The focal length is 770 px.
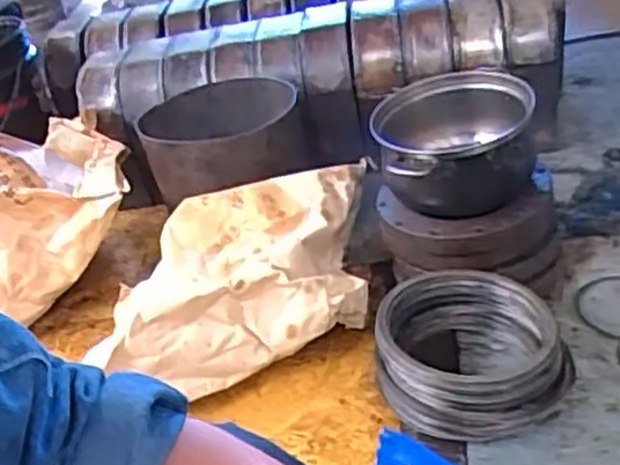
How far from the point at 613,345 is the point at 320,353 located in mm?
389

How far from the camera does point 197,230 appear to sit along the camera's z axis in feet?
3.776

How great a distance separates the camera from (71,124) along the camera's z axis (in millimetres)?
1496

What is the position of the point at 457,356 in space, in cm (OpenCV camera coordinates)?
(19.5, 16.5, 103.9)

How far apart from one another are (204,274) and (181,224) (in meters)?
0.138

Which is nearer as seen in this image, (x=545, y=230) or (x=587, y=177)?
(x=545, y=230)

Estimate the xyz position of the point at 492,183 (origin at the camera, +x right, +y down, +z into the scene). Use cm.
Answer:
(24.0, -6.5, 103.0)

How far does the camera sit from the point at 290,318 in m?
1.058

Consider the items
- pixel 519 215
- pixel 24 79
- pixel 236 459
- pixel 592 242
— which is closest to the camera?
pixel 236 459

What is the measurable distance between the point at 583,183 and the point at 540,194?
1.063 ft

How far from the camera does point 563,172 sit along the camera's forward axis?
56.06 inches

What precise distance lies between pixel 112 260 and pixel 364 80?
606 mm

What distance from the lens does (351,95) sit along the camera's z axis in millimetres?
1483

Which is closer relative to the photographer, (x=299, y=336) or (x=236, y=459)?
(x=236, y=459)

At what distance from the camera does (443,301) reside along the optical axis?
3.408 feet

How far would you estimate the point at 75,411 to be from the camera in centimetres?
34.6

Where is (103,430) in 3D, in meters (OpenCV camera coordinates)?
(-0.093, 0.089, 0.344)

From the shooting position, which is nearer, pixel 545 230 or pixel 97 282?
pixel 545 230

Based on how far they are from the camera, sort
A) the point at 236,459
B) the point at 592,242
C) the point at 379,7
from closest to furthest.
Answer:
the point at 236,459
the point at 592,242
the point at 379,7

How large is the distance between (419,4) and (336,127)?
11.79 inches

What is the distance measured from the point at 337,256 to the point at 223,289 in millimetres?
257

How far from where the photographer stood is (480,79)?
1150 millimetres

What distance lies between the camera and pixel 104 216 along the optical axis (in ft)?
4.276
